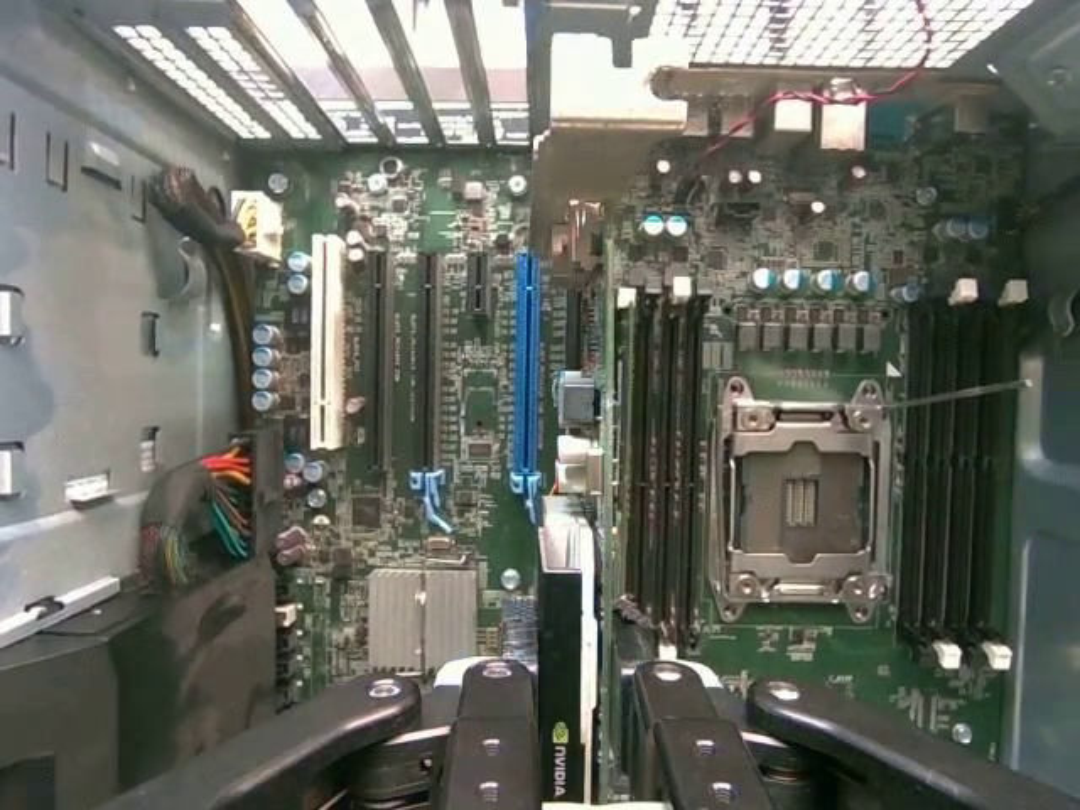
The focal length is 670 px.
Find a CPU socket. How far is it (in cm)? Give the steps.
Pixel: (800, 471)
Edge pixels: (797, 603), (802, 402)
Size in pixels = sqrt((802 - 797)**2 + (603 - 402)**2) = 201 px
True size ~ 8.4 cm
Distance from the camera = focal length * true size / size in pixels = 670 * 8.4 / 201 = 28.0 cm
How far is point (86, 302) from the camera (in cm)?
18.9
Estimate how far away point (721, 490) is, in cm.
27.0
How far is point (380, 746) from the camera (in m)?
0.094
